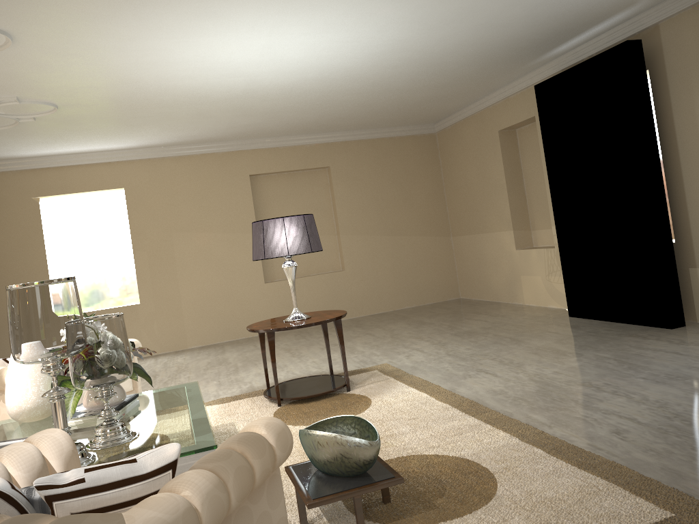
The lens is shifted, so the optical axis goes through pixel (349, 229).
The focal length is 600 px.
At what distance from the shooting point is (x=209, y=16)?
3.47 m

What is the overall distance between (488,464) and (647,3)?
360cm

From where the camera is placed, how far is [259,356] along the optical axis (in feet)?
19.0

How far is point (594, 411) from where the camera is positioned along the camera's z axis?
114 inches

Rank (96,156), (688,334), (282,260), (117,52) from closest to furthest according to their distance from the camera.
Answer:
1. (117,52)
2. (688,334)
3. (96,156)
4. (282,260)

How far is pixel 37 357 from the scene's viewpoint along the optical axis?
2.10 m

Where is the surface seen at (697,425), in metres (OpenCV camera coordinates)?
(1.46, 0.82, 2.54)

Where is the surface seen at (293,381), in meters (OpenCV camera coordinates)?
(-0.40, 1.06, 4.25)

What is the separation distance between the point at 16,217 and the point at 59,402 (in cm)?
514

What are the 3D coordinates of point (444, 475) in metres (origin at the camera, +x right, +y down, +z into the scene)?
(0.37, 0.96, 2.36)

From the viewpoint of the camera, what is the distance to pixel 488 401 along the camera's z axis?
10.8 ft

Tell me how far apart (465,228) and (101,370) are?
19.4ft

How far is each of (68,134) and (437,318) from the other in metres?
4.17

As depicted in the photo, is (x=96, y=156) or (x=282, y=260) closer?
(x=96, y=156)

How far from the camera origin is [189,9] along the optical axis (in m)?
3.34

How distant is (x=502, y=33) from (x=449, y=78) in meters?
1.20

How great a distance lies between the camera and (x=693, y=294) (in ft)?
14.8

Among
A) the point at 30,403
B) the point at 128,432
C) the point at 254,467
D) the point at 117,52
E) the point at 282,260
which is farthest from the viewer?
the point at 282,260

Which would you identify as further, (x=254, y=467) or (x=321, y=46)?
(x=321, y=46)

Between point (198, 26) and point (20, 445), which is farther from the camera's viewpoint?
point (198, 26)

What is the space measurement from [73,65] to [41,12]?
0.87 metres

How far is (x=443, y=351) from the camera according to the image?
4.79 meters

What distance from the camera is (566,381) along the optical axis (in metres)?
3.48
